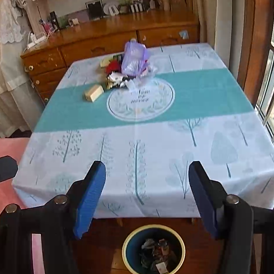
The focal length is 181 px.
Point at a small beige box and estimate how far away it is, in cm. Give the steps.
Position in the image: (93, 93)
Edges: (86, 99), (102, 86)
Apparent size = √((102 - 86)² + (99 - 86)²) = 21 px
True size ≈ 6.9 cm
Depth = focal length · true size / apparent size = 181 · 6.9 / 21 = 59.5 cm
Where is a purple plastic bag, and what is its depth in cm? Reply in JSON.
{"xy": [135, 59], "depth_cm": 54.6}
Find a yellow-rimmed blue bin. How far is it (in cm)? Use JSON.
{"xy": [154, 252], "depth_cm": 63.8}
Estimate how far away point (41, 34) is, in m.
1.190
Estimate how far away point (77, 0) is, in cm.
123.7
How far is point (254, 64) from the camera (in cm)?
71.4
